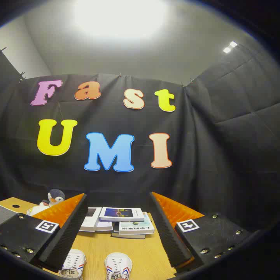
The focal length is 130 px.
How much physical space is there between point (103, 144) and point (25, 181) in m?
0.744

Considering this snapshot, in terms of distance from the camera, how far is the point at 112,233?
0.417 metres

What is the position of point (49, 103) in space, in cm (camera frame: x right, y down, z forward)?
(-76.4, -37.8, 85.7)

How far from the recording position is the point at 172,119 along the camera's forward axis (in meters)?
1.072

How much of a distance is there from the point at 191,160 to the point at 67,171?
3.053ft

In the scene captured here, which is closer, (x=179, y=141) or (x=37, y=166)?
(x=37, y=166)

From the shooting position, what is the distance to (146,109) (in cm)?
106.0

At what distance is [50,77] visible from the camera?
0.913 m

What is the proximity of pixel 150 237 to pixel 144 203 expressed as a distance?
42.3cm

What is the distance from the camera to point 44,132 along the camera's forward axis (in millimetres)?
788

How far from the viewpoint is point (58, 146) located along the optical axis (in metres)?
0.800

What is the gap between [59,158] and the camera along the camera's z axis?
2.579ft

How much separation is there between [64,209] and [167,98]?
48.08 inches

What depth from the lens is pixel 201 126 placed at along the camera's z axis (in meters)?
0.957

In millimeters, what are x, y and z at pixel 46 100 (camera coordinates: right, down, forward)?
(-799, -424, 856)

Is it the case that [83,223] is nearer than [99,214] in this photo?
Yes

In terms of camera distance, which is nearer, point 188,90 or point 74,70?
point 188,90

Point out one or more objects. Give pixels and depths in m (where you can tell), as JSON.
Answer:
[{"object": "plush penguin", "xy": [53, 199], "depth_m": 0.500}, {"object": "wooden table", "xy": [99, 245]}]
